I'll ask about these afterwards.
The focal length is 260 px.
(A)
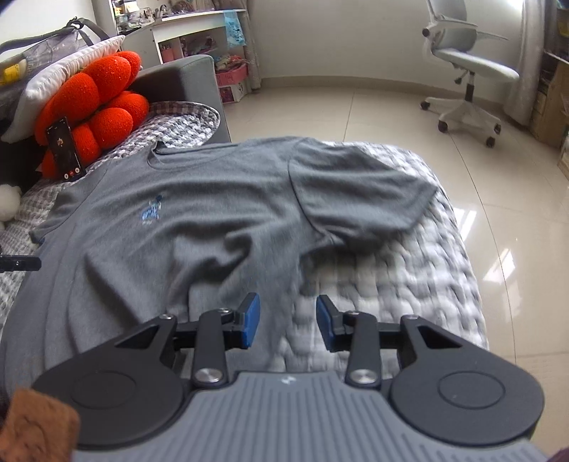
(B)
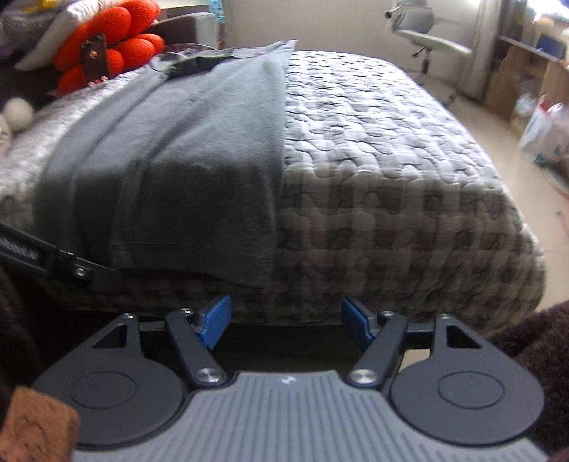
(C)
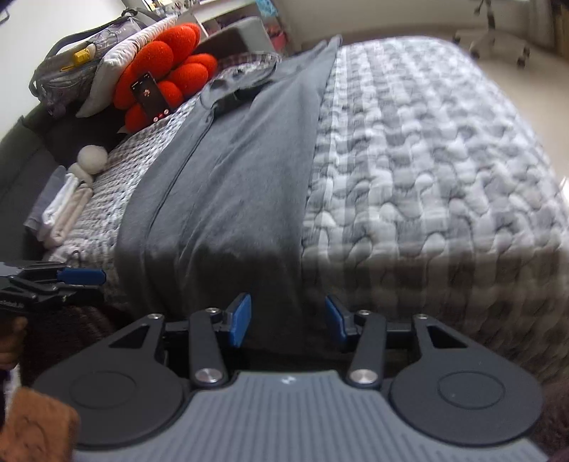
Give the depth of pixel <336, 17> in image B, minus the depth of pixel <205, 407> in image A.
152.1 centimeters
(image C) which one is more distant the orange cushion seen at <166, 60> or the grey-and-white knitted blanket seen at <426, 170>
the orange cushion
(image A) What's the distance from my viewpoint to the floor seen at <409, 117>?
about 134.3 centimeters
